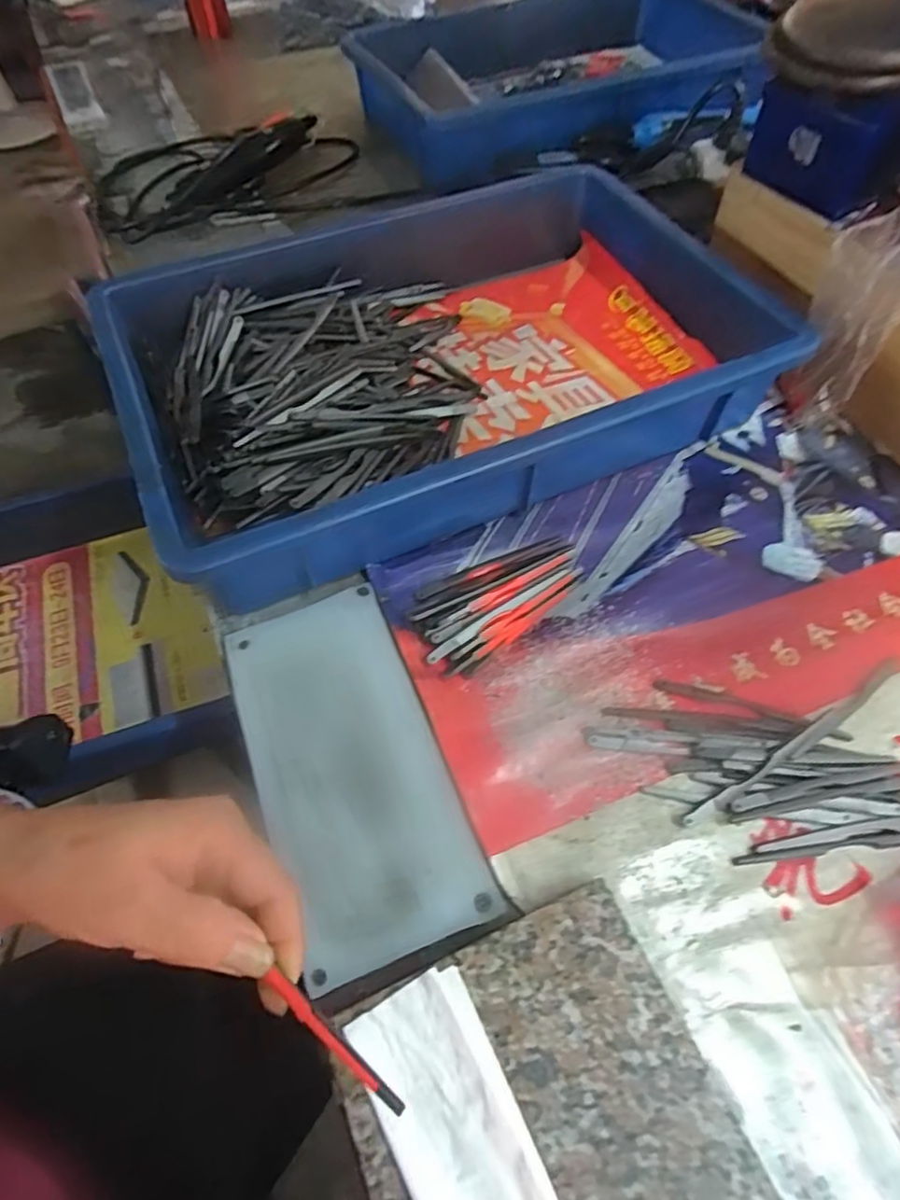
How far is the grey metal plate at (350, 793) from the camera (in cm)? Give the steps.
Opposite edges: (263, 617), (413, 956)
True span ≈ 19.5 cm
Apparent span = √((413 - 263)² + (956 - 617)²) = 371 px
Focal length ≈ 640 px
Distance from the camera = focal length × true span / apparent span = 640 × 19.5 / 371 = 33.6 cm
